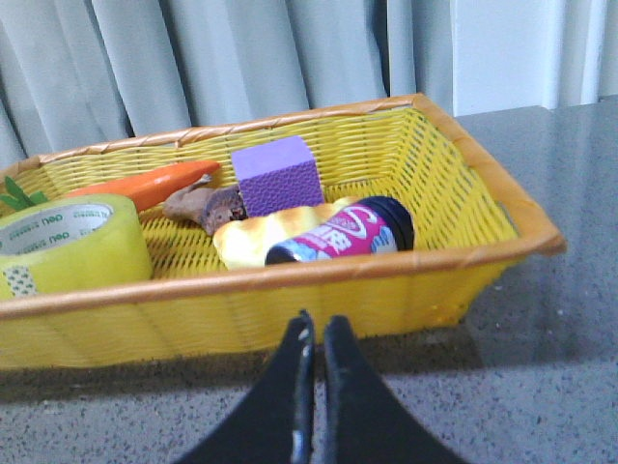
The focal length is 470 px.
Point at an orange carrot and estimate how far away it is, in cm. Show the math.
Position in the image: (151, 188)
Opposite edges: (141, 174), (149, 207)
Size in pixels = sqrt((149 - 141)**2 + (207 - 174)**2) = 34 px
Real size ~ 3.0 cm
Depth = focal length * real size / size in pixels = 470 * 3.0 / 34 = 41.5 cm
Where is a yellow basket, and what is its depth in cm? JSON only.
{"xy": [398, 147], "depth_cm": 42.6}
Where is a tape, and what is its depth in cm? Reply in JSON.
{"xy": [80, 242], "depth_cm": 29.2}
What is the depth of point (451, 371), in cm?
23.3
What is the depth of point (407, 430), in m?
0.069
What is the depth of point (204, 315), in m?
0.220
